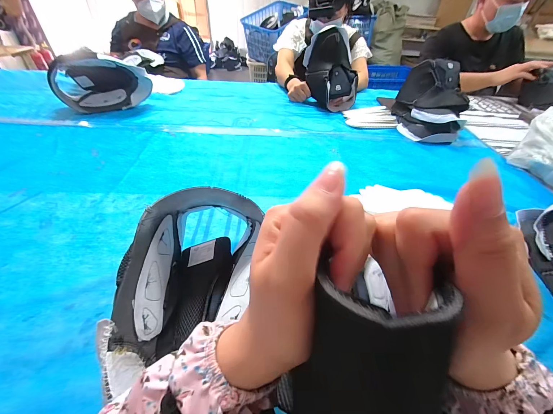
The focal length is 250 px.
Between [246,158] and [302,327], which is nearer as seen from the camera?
[302,327]

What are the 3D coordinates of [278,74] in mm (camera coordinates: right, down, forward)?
(9, -549, 1026)

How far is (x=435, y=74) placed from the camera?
0.727 meters

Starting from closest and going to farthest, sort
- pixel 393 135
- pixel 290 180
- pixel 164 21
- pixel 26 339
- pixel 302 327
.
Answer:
pixel 302 327, pixel 26 339, pixel 290 180, pixel 393 135, pixel 164 21

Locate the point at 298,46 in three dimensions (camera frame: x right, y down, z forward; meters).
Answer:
(0.099, -0.721, 1.111)

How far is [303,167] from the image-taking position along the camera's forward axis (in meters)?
0.605

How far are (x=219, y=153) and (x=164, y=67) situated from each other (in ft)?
3.533

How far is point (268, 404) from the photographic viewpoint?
15.8 centimetres

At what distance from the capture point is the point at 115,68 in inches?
29.73

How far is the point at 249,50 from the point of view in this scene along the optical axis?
2.501m

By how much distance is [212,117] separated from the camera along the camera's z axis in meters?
0.787

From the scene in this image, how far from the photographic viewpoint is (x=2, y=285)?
0.356 metres

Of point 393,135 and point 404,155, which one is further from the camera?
point 393,135

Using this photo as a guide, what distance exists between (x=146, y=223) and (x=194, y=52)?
1.453m

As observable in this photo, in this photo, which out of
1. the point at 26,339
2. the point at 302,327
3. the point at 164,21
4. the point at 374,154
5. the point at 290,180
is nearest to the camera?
the point at 302,327

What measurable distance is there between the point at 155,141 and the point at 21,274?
0.406 m

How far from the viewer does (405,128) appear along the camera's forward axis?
0.765 metres

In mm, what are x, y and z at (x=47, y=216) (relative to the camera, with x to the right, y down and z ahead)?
(-422, 18, 456)

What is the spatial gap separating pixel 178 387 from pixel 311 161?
555 mm

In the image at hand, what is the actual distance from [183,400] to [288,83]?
0.998m

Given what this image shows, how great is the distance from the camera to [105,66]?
0.720m

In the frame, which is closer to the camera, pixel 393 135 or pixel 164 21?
pixel 393 135

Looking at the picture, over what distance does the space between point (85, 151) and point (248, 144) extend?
409 millimetres
